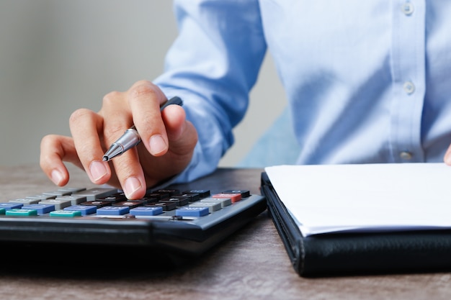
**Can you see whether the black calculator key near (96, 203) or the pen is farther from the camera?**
The pen.

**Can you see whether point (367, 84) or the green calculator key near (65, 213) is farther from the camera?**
Point (367, 84).

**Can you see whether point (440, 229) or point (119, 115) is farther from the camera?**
Point (119, 115).

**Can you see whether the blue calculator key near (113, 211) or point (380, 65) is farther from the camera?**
Point (380, 65).

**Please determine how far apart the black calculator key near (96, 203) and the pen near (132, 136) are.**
Approximately 80 millimetres.

